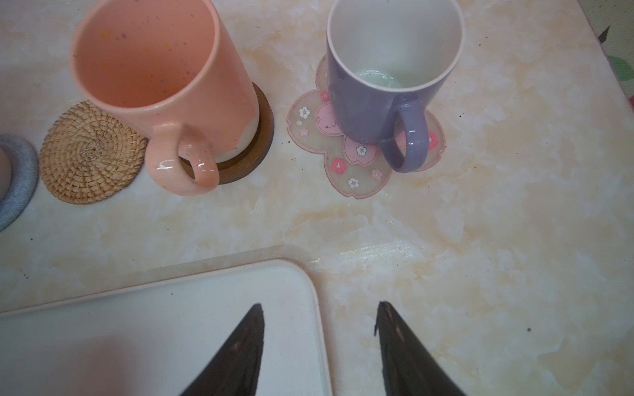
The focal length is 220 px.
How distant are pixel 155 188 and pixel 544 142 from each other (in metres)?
0.381

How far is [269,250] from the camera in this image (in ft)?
0.658

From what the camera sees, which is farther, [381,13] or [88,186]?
[88,186]

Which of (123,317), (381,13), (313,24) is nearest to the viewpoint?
(381,13)

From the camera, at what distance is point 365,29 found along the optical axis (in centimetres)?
17.7

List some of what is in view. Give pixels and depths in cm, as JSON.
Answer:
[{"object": "peach cup", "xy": [165, 68], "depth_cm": 18.4}, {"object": "rattan coaster", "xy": [89, 154], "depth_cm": 22.5}, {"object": "brown coaster", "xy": [262, 143], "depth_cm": 21.3}, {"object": "lavender cup", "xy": [360, 103], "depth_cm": 15.0}, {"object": "pink flower coaster", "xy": [343, 167], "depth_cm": 21.5}]

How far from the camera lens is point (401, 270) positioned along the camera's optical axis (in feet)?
0.631

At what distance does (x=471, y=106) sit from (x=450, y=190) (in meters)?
0.088

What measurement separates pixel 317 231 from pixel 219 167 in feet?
0.348

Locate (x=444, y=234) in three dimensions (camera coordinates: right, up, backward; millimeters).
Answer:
(112, -35, -197)

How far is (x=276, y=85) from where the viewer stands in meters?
0.241

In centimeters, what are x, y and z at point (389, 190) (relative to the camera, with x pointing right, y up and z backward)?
(6.8, 0.1, -20.9)

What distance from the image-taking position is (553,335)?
176mm

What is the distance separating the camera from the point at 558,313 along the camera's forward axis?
0.587ft

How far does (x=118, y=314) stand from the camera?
0.191 meters

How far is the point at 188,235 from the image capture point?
0.207 m

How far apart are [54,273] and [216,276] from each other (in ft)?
0.496
